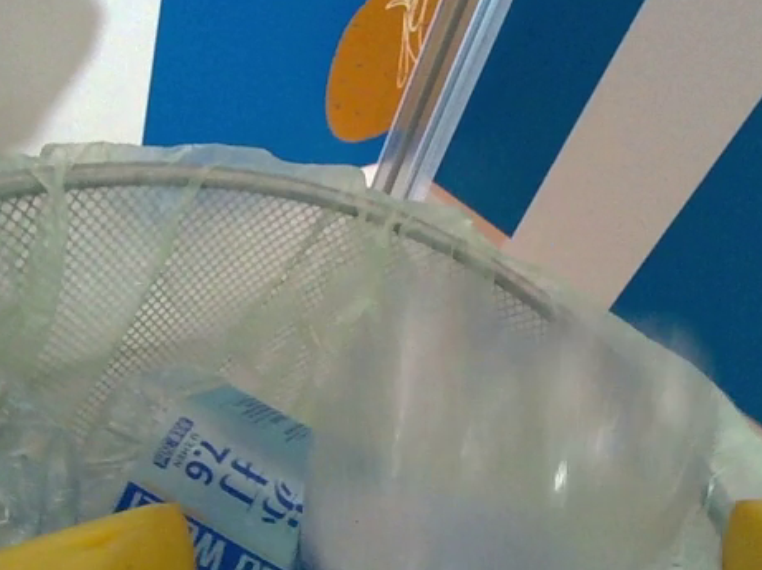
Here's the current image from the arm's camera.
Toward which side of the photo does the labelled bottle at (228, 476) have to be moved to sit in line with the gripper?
Right
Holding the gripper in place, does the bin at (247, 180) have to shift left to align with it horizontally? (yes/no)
No
